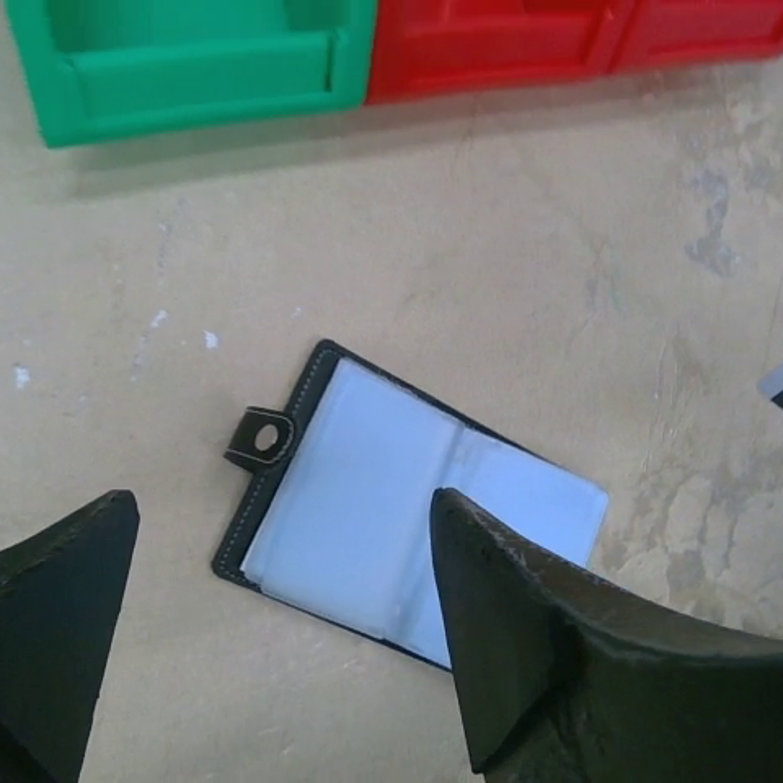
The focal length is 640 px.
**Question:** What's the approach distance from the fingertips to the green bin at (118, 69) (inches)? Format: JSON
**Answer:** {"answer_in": 5.4}

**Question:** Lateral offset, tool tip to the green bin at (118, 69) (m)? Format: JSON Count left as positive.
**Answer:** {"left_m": 0.056}

